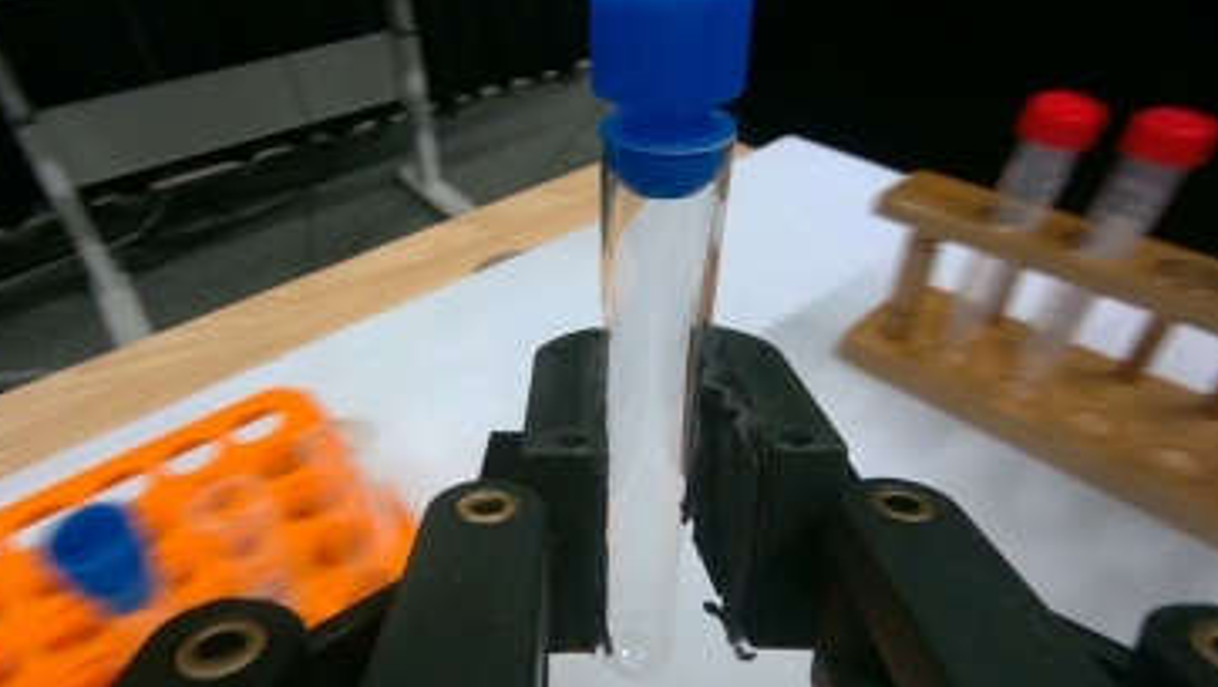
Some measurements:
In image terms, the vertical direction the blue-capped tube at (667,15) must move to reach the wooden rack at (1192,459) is down.
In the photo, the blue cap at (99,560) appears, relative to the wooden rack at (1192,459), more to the left.
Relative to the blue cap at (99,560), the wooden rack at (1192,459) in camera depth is farther.
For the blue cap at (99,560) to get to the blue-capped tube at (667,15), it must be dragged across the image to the right.
